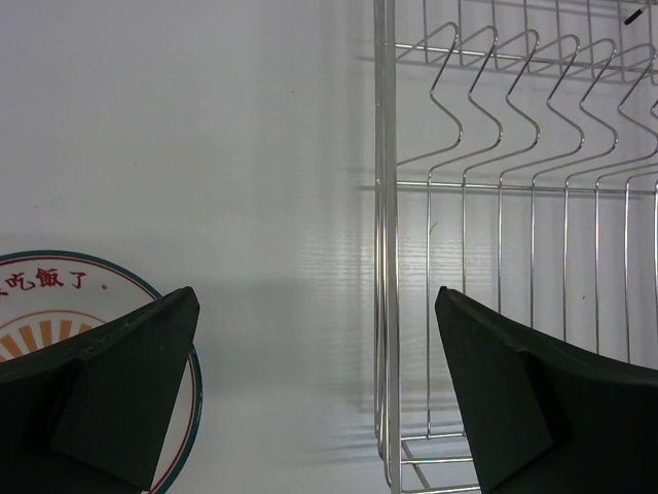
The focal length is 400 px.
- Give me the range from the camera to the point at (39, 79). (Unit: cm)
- About 29cm.
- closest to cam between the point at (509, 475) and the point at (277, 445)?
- The point at (509, 475).
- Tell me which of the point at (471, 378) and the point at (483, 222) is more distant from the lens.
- The point at (483, 222).
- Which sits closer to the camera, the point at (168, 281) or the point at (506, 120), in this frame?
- The point at (168, 281).
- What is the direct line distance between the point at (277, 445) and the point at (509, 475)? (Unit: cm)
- About 25cm.
